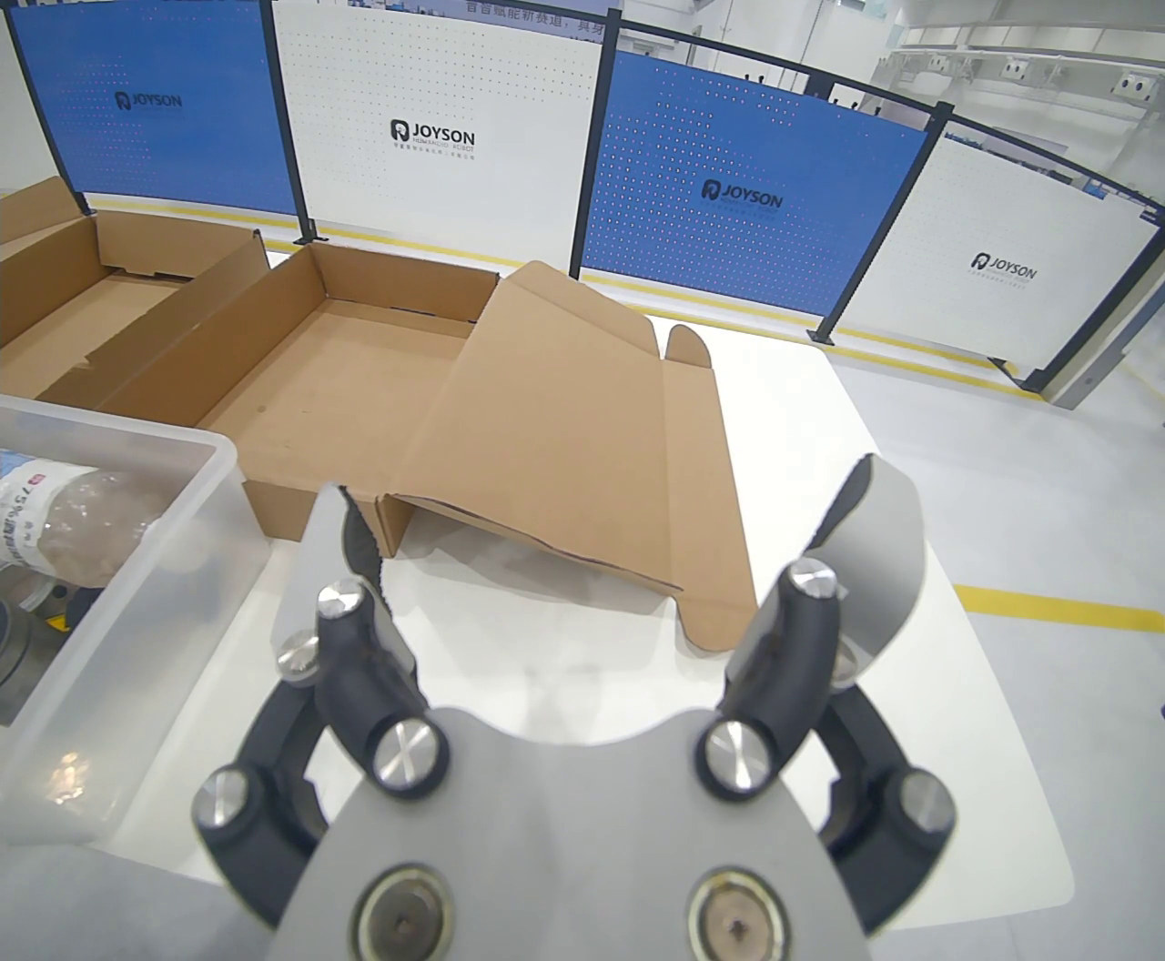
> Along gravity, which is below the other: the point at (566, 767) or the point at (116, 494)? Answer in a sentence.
It's the point at (116, 494).
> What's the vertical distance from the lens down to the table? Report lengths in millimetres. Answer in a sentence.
The camera is at 279 millimeters.
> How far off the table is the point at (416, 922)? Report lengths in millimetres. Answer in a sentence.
It's 208 millimeters up.
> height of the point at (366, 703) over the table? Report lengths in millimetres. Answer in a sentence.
It's 200 millimeters up.
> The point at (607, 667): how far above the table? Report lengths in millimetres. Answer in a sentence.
It's 0 millimeters up.
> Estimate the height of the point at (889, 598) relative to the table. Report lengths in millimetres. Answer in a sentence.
Its height is 213 millimeters.
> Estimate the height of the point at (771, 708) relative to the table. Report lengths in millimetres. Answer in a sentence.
It's 211 millimeters up.
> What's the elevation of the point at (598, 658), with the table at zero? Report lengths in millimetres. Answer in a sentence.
Its height is 0 millimeters.
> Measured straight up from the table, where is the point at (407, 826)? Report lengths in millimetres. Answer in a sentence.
Its height is 208 millimeters.
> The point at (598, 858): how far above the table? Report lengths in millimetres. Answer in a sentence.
It's 212 millimeters up.
